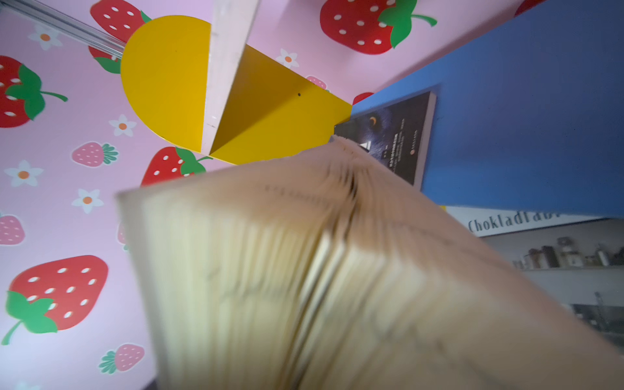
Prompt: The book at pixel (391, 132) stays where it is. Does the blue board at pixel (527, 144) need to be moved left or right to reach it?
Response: Left

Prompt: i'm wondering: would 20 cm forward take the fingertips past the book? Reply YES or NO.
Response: NO

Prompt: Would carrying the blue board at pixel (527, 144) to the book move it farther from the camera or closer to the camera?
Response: Farther

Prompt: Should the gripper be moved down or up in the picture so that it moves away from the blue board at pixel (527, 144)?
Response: Down

